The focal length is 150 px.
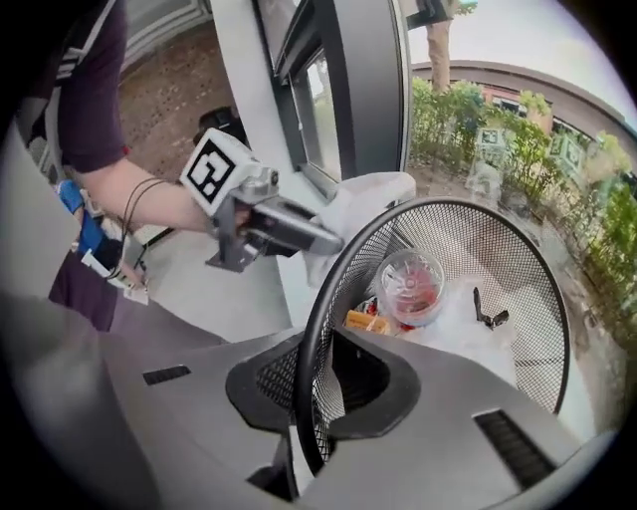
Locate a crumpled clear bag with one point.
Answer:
(458,334)

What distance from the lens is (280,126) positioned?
0.694m

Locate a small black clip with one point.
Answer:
(500, 317)

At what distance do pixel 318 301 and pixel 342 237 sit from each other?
0.096 meters

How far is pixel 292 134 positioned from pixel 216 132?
85.2 centimetres

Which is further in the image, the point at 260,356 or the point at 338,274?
the point at 338,274

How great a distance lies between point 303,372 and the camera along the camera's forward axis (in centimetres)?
7.8

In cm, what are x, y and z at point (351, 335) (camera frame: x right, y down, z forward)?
(1.9, 5.1, 8.6)

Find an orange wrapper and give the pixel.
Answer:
(363, 322)

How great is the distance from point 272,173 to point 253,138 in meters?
0.823

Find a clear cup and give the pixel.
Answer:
(410,284)

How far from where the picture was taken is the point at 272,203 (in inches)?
6.37

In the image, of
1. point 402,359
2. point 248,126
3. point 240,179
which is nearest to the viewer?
point 402,359

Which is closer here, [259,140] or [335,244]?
[335,244]

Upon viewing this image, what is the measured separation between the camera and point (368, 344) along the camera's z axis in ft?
0.241

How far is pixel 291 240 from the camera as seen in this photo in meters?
0.156

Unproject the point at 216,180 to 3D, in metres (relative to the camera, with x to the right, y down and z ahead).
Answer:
(-0.099, -0.069, 0.117)

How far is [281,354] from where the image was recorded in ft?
0.224

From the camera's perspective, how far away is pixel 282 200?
0.190 m

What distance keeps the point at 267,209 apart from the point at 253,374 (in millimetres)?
134

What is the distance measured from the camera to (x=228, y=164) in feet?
0.366
